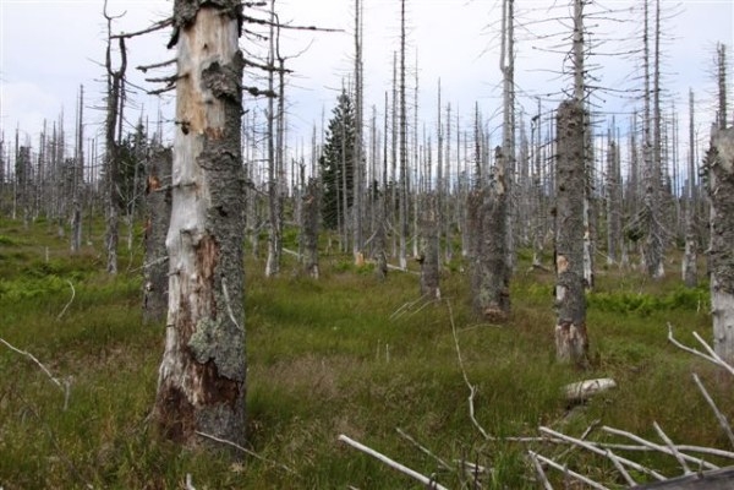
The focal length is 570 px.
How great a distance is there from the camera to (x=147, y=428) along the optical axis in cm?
394

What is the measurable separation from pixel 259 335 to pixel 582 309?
4.46 metres

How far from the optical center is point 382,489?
358 centimetres

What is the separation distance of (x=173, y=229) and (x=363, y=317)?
6.01 meters

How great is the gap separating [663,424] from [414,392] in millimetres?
2137

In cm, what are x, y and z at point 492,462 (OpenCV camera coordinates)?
(82, 141, 374)

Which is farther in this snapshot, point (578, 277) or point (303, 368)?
point (578, 277)

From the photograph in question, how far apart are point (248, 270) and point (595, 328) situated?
11673mm

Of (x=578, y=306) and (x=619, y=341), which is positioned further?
(x=619, y=341)

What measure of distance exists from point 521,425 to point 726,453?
2.15 m

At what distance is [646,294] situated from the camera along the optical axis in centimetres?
1553

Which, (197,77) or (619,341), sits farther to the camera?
(619,341)

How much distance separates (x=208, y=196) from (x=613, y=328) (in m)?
9.27

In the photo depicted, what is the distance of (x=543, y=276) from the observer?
2303cm

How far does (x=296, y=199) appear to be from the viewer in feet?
183

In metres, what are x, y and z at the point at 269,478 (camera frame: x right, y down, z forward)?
(-0.62, 1.48, 3.66)

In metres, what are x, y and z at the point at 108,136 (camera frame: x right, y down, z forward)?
(-9.42, -3.94, 20.94)

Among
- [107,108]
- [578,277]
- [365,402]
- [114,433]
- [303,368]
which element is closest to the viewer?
[114,433]

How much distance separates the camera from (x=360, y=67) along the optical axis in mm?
27641

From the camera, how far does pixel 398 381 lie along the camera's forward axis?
18.7ft

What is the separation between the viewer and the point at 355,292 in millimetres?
13922

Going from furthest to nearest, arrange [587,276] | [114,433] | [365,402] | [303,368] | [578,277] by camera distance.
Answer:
[587,276] > [578,277] > [303,368] > [365,402] > [114,433]

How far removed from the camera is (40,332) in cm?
789
